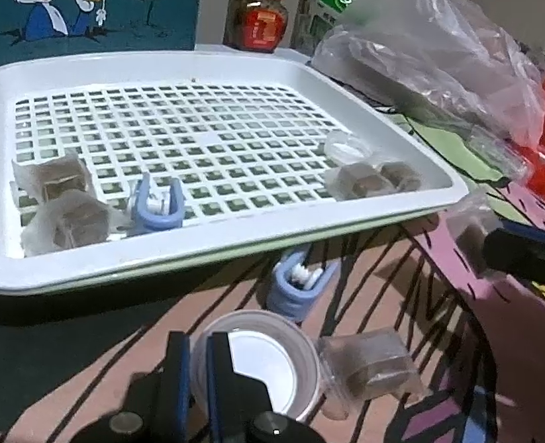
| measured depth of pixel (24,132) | 23.9 centimeters |
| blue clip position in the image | (157,208) |
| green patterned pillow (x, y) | Not in this picture |
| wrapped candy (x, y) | (373,363) |
